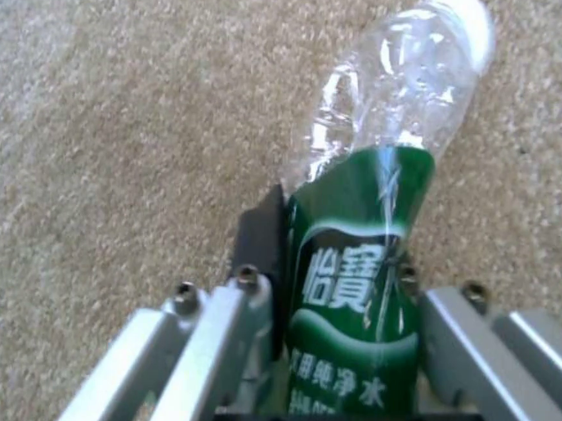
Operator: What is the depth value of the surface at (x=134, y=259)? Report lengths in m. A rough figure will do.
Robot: 0.14 meters
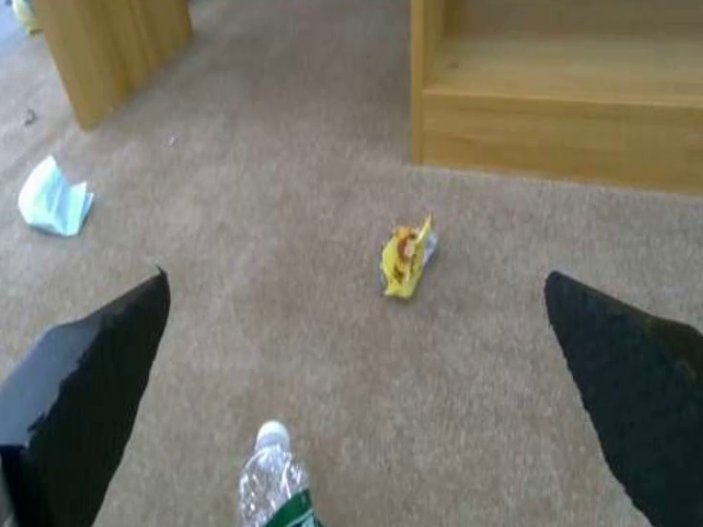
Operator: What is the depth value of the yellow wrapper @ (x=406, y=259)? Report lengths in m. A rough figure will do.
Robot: 0.56 meters
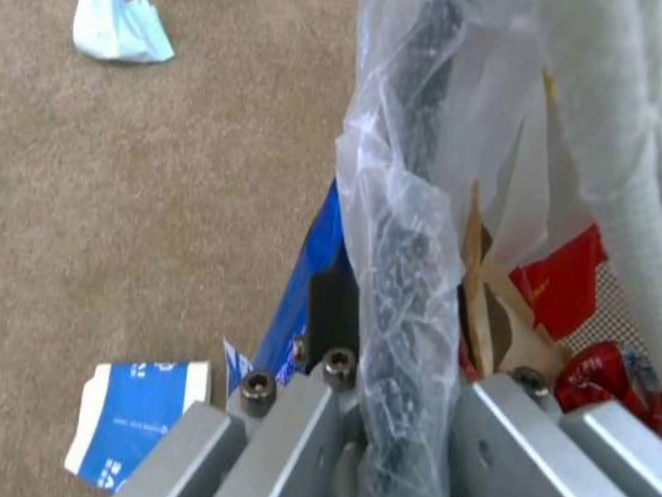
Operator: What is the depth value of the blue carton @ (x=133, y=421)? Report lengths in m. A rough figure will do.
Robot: 0.39 meters
